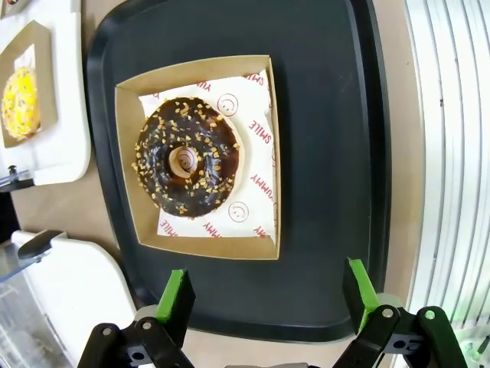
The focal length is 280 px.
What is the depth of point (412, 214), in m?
0.197
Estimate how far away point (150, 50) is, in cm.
22.8
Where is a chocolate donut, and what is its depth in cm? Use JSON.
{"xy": [184, 130], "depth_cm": 19.9}
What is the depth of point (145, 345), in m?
0.083
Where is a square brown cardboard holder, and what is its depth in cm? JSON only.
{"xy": [161, 80], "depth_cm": 20.6}
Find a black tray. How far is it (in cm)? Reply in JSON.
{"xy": [320, 42], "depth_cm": 18.7}
